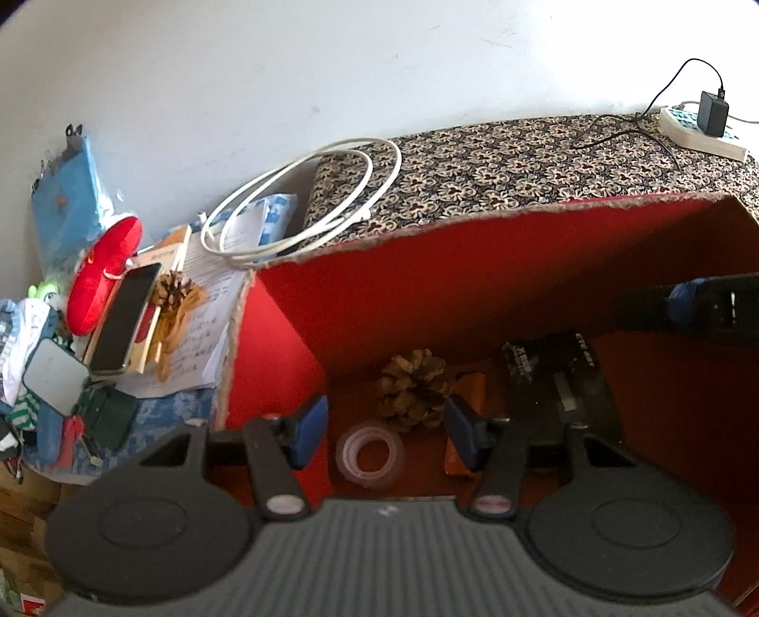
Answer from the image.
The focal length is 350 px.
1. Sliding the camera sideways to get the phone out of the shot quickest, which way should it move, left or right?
Right
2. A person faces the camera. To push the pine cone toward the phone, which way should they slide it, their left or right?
Right
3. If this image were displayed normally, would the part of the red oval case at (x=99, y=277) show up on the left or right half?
Left
